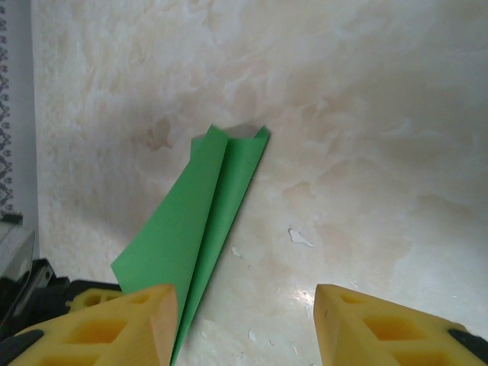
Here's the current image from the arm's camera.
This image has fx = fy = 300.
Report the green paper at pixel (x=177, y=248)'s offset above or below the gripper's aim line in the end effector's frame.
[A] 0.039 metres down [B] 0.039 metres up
[A] 0.039 metres down
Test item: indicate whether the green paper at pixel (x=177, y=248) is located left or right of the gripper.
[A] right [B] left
[B] left
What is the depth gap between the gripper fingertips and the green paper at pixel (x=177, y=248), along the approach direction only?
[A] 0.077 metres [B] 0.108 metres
[A] 0.077 metres
